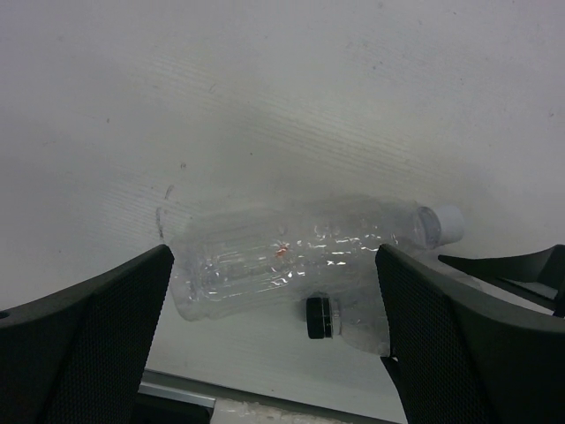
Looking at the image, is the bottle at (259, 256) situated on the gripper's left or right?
To reach the bottle at (259, 256), the hand has to go left.
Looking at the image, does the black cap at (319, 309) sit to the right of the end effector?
yes
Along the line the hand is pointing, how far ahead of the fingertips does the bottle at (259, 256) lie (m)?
Measured along the approach axis, the fingertips are short of the bottle at (259, 256) by 0.079m.
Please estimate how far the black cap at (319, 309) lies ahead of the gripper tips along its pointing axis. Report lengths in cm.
Along the tool axis, the black cap at (319, 309) sits beyond the tool tip by 4.2cm.
